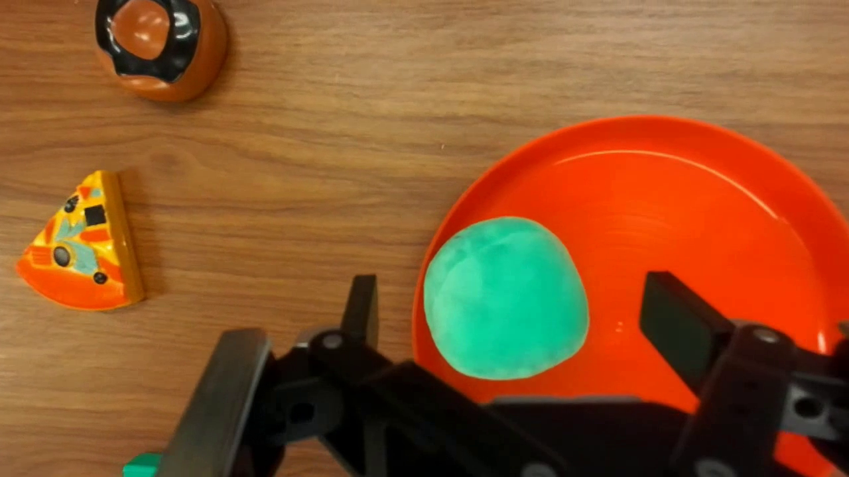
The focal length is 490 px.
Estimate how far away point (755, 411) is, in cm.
8.4
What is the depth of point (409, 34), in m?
0.24
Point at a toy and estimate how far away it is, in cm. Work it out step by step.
Position in the image: (508, 298)
Opposite edges: (476, 223), (530, 377)
Span in the image = sqrt((530 - 476)^2 + (377 - 223)^2) = 163 px
Real span: about 6.9 cm
Depth = focal length * real span / span in the image = 490 * 6.9 / 163 = 20.7 cm
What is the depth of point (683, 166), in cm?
22.7
